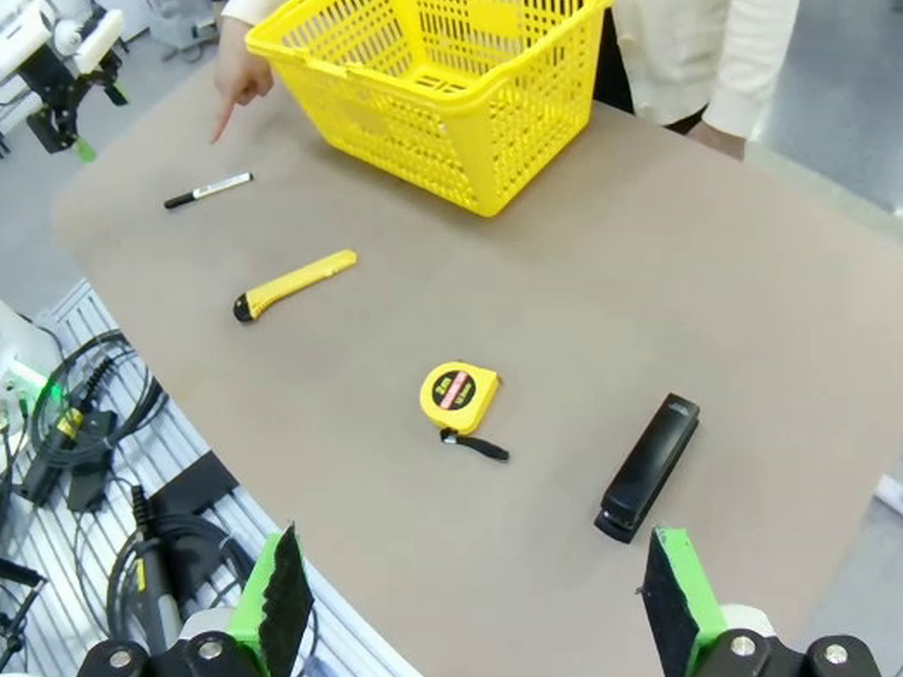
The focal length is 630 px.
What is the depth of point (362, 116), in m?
0.613
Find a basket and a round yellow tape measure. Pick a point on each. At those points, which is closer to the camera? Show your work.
Basket: at (440, 62), depth: about 79.1 cm
Round yellow tape measure: at (459, 390), depth: about 53.0 cm
Comparison: 53.0 < 79.1
Closer: round yellow tape measure
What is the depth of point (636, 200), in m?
0.626
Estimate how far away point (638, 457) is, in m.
0.450
